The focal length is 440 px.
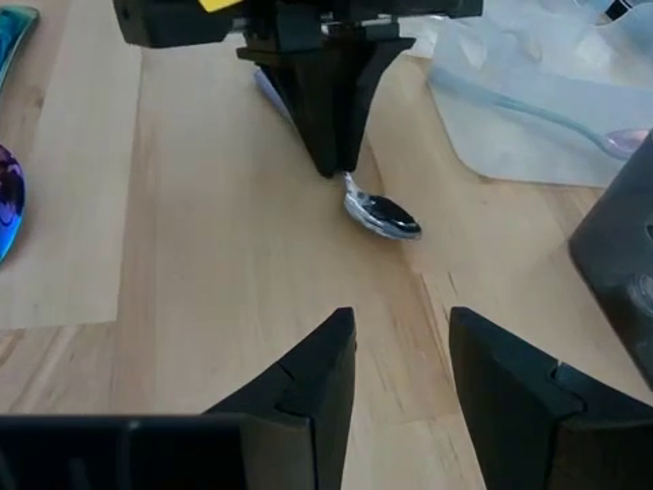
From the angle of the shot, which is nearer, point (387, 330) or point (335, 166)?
point (387, 330)

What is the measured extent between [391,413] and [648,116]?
0.26 m

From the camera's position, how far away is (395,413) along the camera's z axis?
18.5cm

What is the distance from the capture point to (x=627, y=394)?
8.29 inches

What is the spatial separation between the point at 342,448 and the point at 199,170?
19.3cm

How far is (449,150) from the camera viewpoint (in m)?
0.30

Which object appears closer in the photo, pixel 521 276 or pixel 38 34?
pixel 521 276

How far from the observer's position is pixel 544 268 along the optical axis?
250 millimetres

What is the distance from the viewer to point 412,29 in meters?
0.38

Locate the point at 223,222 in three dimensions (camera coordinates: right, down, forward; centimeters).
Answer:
(-5.1, -1.1, 22.9)

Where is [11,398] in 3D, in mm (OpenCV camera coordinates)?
(-112, 55, 166)

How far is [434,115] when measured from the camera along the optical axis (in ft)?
1.05

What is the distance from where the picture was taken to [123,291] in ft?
0.65

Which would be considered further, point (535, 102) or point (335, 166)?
point (535, 102)

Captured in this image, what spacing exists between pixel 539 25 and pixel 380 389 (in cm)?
45.0

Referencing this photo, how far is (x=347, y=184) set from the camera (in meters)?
0.25

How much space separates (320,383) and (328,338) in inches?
0.74

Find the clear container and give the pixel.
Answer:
(588,94)
